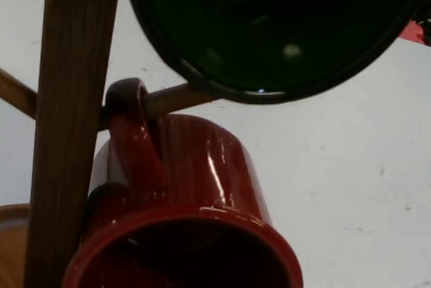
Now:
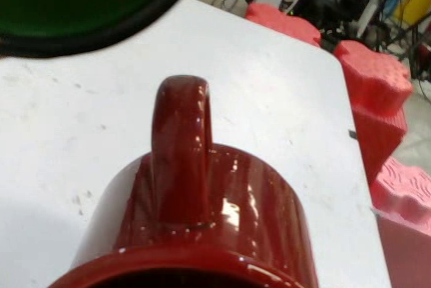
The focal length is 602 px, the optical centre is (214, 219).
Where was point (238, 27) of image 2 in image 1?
hidden
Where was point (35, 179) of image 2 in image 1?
hidden
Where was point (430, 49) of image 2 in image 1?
out of view
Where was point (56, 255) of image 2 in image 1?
hidden
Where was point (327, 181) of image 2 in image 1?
out of view
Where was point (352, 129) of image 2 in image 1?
out of view
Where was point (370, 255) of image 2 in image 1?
out of view
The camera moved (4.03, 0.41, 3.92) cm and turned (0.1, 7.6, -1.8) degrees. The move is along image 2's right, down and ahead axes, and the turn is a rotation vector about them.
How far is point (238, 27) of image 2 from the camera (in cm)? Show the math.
In image 1: hidden, so can't triangulate
Depth ≈ 71.7 cm
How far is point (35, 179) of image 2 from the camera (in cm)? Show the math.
In image 1: hidden, so can't triangulate
Depth ≈ 39.9 cm
